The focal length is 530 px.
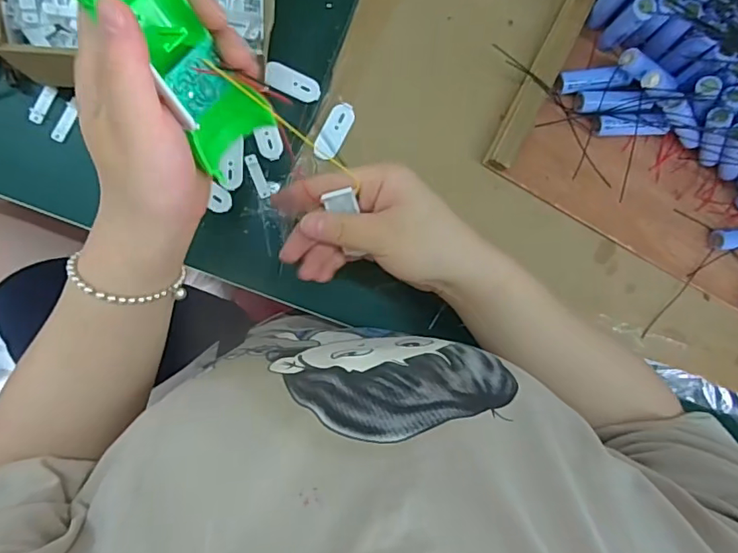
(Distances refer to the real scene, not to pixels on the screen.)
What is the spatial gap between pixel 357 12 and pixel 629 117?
0.25 meters

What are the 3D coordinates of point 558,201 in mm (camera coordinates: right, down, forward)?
(168, -67, 469)

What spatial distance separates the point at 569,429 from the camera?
0.900ft

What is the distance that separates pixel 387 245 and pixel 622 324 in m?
0.29

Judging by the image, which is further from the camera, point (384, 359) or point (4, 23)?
point (4, 23)

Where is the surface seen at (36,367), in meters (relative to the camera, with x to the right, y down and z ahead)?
(-0.196, 0.053, 0.309)

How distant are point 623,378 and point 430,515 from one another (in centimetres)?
23.4

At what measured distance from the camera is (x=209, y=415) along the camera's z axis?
280 millimetres

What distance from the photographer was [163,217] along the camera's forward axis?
270 mm

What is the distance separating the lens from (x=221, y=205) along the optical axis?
0.44m

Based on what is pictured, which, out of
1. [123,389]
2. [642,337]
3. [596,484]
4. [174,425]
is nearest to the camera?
[596,484]

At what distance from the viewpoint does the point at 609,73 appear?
1.480ft

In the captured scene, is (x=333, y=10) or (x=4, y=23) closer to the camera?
(x=4, y=23)

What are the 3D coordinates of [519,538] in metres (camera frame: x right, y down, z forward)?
(0.059, 0.103, 0.207)

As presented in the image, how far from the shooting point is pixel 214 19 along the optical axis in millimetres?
253

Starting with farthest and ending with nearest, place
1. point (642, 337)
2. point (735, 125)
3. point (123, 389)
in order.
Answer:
1. point (642, 337)
2. point (735, 125)
3. point (123, 389)

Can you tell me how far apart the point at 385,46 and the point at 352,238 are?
20.9cm

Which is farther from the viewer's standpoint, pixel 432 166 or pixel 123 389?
pixel 432 166

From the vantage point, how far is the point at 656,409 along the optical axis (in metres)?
0.38

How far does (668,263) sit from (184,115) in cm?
43.6

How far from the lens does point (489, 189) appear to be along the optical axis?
0.47 metres

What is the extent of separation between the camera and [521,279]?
356 millimetres

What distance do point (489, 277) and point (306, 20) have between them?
269 millimetres
